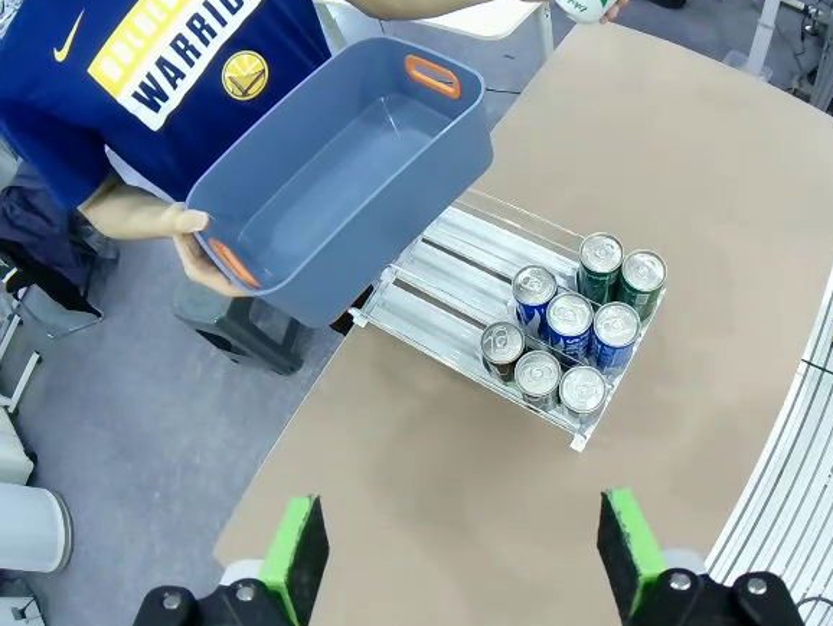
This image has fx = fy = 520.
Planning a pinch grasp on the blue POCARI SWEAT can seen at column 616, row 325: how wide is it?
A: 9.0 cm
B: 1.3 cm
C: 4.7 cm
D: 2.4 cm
C
